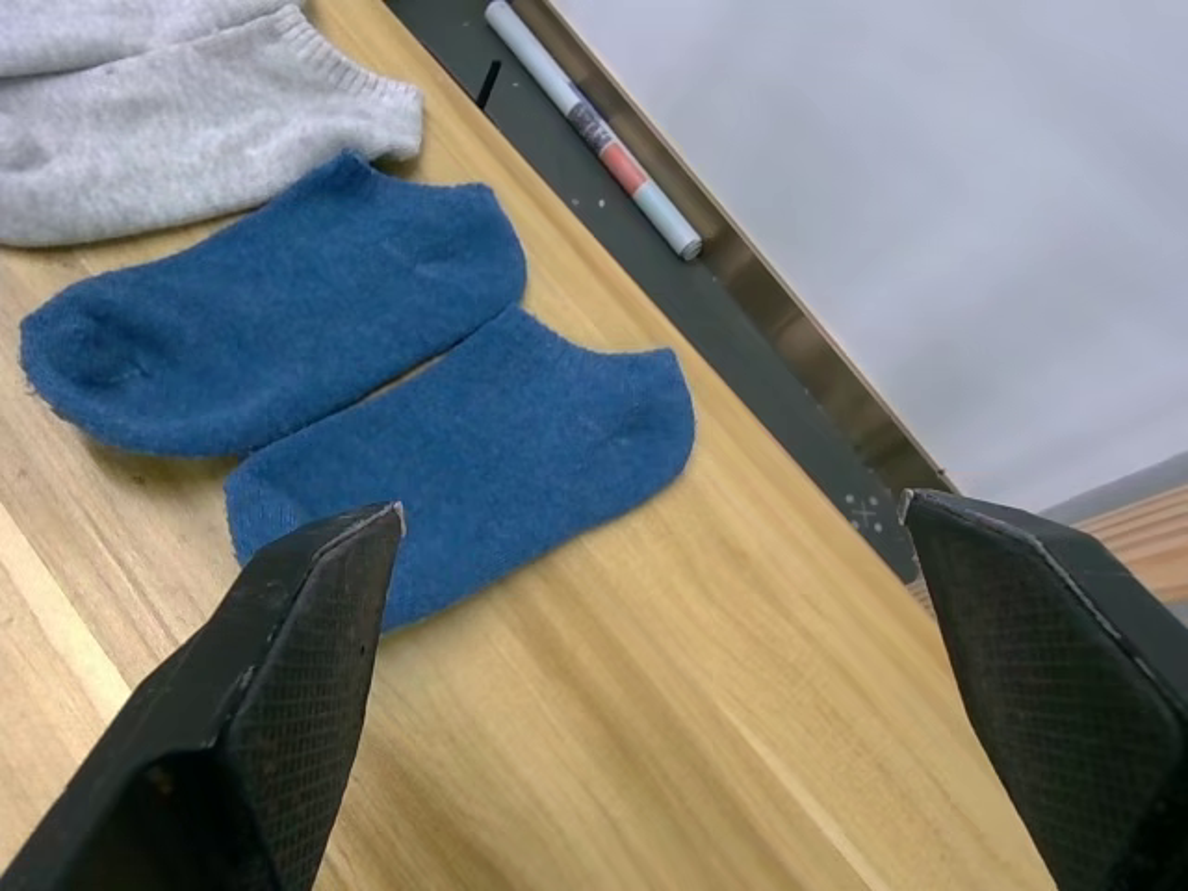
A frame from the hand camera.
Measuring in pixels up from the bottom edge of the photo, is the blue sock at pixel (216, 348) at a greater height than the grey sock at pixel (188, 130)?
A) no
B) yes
A
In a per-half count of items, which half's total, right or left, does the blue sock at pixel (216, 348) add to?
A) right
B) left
B
